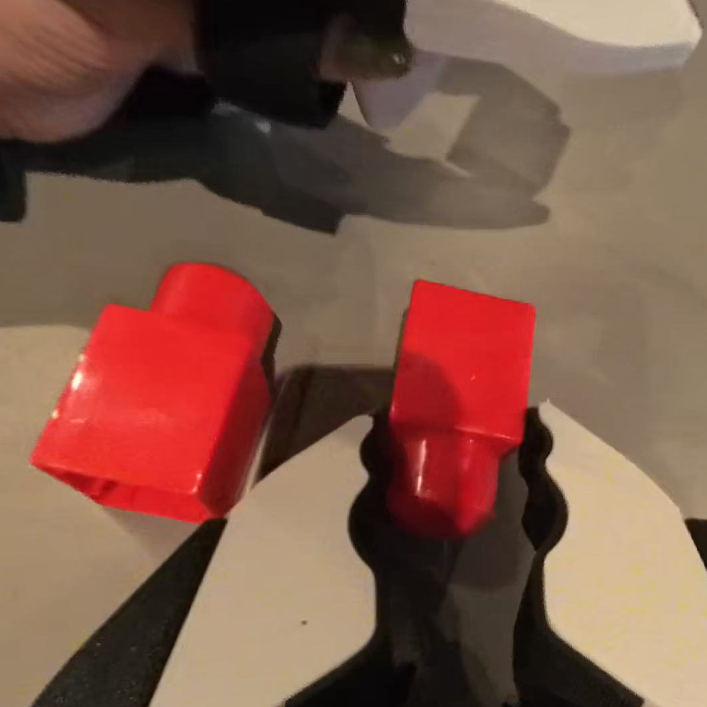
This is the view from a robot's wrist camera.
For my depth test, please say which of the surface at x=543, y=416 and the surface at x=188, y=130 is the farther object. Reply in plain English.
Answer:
the surface at x=188, y=130
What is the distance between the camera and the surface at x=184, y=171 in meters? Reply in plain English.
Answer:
It's roughly 0.195m from the lens.
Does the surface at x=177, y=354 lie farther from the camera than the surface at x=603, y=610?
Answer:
yes
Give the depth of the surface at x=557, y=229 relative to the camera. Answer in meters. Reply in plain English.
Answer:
Somewhere near 0.189m.
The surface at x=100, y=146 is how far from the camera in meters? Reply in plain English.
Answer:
About 0.199m.
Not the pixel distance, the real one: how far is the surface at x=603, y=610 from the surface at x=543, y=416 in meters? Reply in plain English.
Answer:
Around 0.054m.
